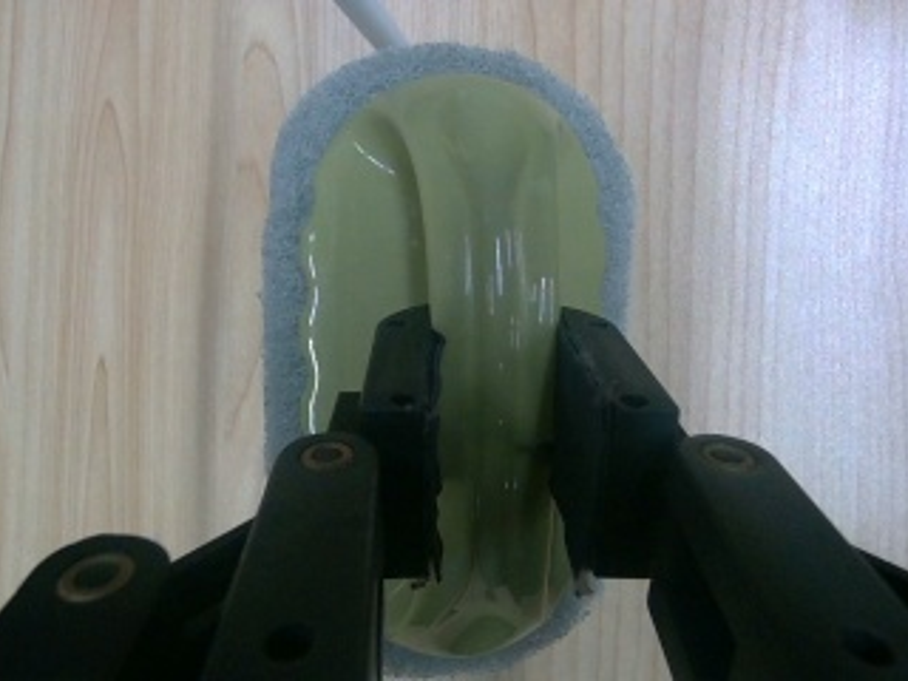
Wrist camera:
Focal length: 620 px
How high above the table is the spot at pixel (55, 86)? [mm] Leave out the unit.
0
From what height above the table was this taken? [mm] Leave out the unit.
193
